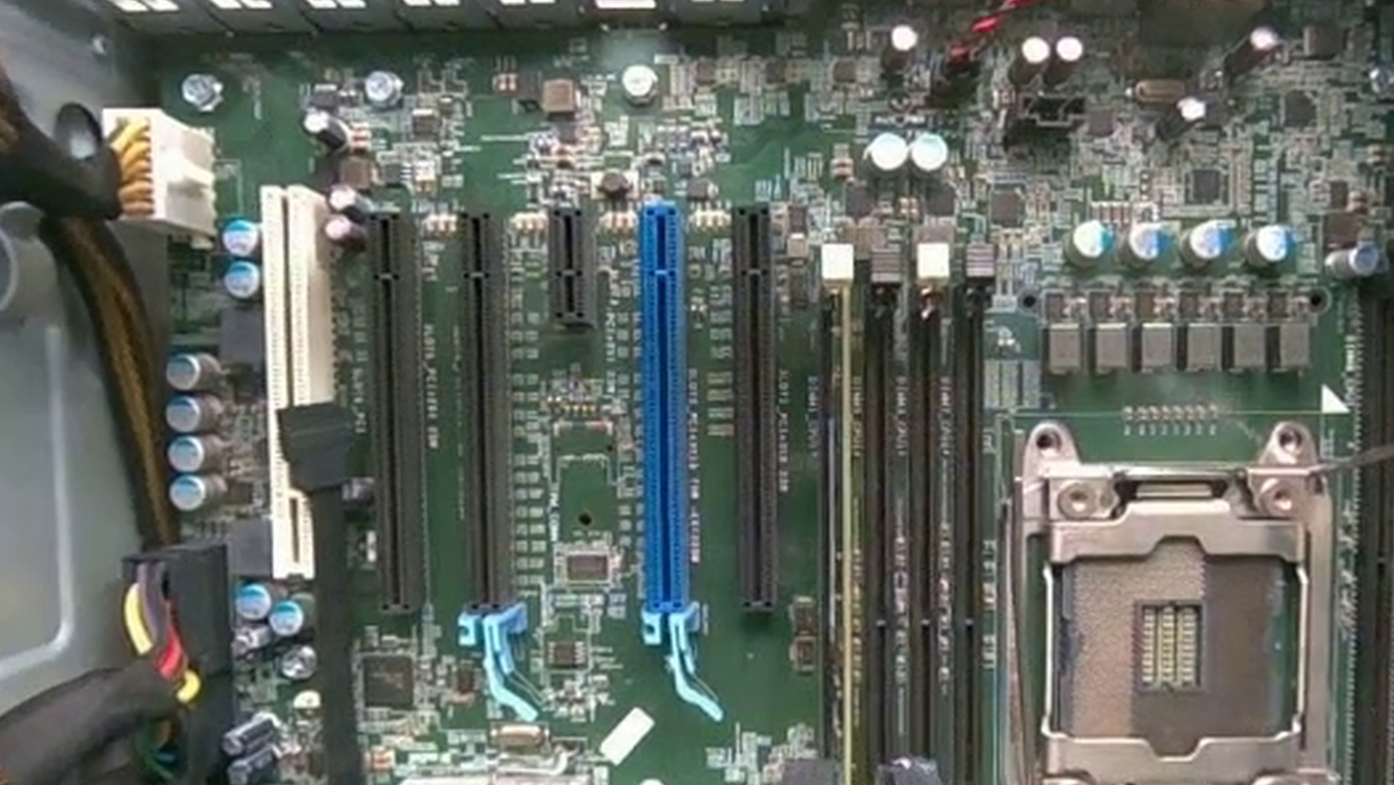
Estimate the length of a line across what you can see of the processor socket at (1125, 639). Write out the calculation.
Physical span ≈ 7.6 cm
Edge pixels: (1002, 641), (1328, 637)
Apparent span = √((1328 - 1002)² + (641 - 637)²) = 326 px
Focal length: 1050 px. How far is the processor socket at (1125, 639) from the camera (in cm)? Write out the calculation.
Depth = focal length × physical span / apparent span = 1050 × 7.6 / 326 = 24.5 cm
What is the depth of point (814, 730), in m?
0.245
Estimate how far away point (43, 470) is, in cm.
21.1
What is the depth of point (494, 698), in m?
0.245
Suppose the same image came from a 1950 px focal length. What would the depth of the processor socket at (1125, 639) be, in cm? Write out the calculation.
Depth = focal length × physical span / apparent span = 1950 × 7.6 / 326 = 45.5 cm
